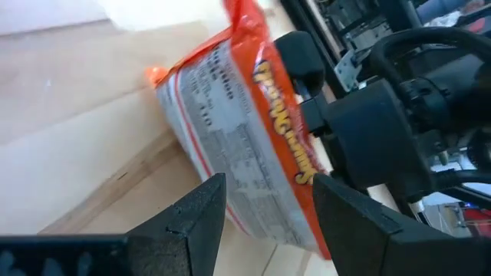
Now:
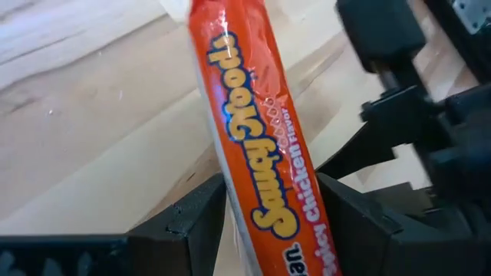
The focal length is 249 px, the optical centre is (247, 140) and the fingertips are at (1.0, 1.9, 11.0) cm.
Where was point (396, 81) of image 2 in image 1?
[309, 95]
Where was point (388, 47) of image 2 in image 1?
[302, 70]
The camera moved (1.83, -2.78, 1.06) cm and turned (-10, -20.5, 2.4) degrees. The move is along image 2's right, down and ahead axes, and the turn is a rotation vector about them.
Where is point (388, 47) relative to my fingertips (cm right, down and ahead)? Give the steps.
Same point in image 1: (302, 70)
Lens distortion: small
Without the rotation = (302, 70) rotated by (10, 20.5, -2.4) degrees = (413, -2)
Parallax in y = -2 − 47 = -49 px
Pixels from centre = -2 − 140 = -142 px
Depth = (focal length × move down − pixels from centre × move ahead) / parallax = (249 × (-2.78) − (-142) × 1.06) / (-49) = (-692.22 − (-150.52)) / (-49) = -541.7 / (-49) = 11.1 cm
Right of the camera = (x − centre x) × depth / focal length = (388 − 247) × 11.1 / 249 = 6.3 cm
Down from the camera = (y − centre y) × depth / focal length = (47 − 140) × 11.1 / 249 = -4.1 cm
From the fingertips = (right, down, depth) − fingertips = (6.3, -4.1, 11.1) − (1.0, 1.9, 11.0) = (5.3, -6.0, 0.1) cm
Would the fingertips close on that exact spot? no
